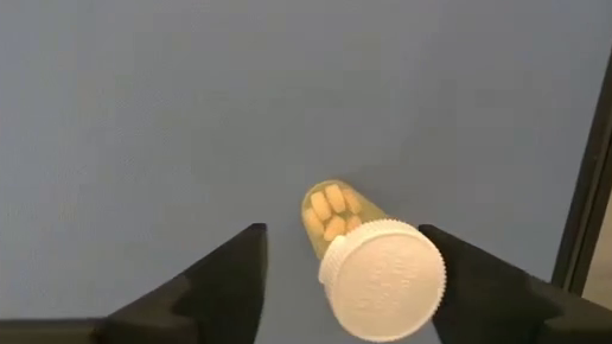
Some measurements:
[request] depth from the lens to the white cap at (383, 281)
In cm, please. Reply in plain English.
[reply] The camera sees the white cap at (383, 281) at a depth of 8.5 cm.
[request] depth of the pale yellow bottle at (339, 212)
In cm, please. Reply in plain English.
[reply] The camera sees the pale yellow bottle at (339, 212) at a depth of 12.4 cm.
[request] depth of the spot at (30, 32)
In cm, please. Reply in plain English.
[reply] The camera sees the spot at (30, 32) at a depth of 11.8 cm.
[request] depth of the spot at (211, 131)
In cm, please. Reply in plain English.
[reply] The camera sees the spot at (211, 131) at a depth of 13.2 cm.
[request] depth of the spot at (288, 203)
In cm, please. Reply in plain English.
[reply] The camera sees the spot at (288, 203) at a depth of 14.1 cm.
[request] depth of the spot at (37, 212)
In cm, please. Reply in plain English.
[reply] The camera sees the spot at (37, 212) at a depth of 12.8 cm.
